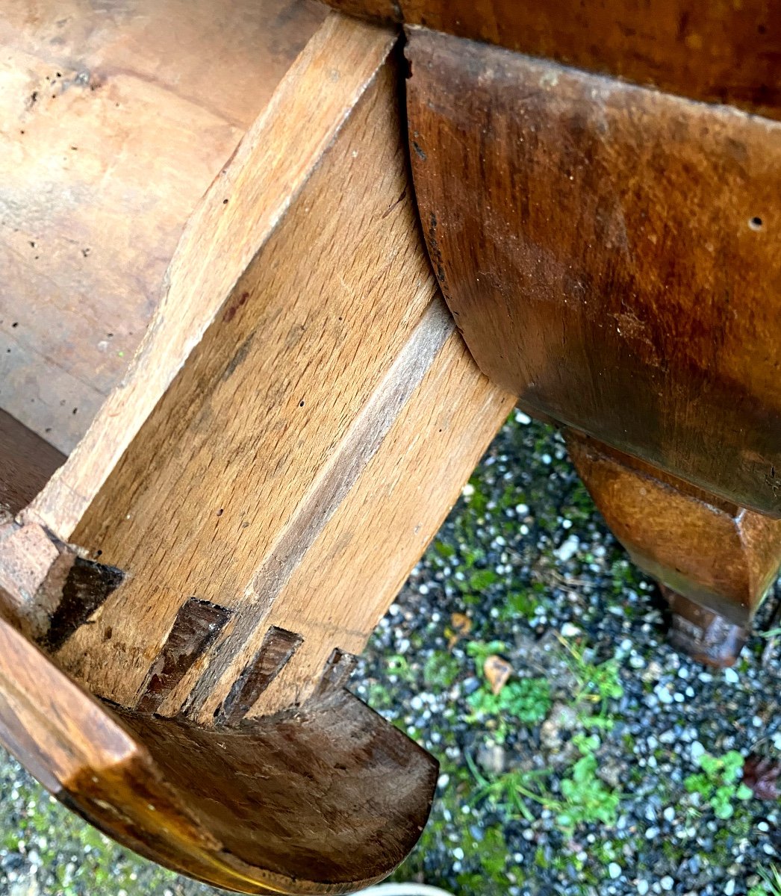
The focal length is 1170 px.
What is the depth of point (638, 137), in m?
0.311
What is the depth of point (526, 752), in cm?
82.8
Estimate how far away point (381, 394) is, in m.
0.440
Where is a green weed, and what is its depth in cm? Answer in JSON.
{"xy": [719, 782], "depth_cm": 78.1}
